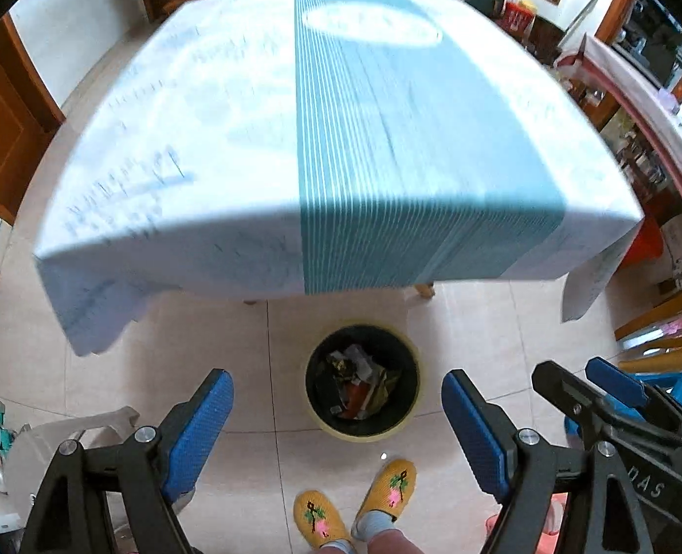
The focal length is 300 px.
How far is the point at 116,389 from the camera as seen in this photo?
0.69 metres

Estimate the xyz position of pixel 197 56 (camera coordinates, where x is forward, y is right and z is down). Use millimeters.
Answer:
(263, -170, -270)

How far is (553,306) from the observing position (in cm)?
88.8

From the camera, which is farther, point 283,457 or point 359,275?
point 283,457

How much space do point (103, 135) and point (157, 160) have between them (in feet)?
0.36

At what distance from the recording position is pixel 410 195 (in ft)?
0.64

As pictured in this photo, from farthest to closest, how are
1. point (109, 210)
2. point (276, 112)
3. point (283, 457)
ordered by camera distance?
point (283, 457) → point (276, 112) → point (109, 210)

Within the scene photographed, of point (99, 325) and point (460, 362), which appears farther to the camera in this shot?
point (460, 362)

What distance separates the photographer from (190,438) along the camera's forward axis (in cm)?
7.3

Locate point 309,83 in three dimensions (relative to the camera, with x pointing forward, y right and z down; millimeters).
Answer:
(238, -28, -179)

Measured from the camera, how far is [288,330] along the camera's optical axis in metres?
0.81

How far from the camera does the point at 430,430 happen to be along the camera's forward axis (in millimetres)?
723

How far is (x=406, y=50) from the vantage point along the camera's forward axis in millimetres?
282

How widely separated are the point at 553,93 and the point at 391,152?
34.2 centimetres

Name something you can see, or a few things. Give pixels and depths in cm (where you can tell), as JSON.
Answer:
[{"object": "round bin", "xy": [362, 381], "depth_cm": 64.6}, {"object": "white plastic stool", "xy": [34, 457]}]

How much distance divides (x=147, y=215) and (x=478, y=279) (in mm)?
337

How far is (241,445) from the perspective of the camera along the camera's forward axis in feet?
2.23

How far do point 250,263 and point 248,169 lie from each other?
0.251 feet
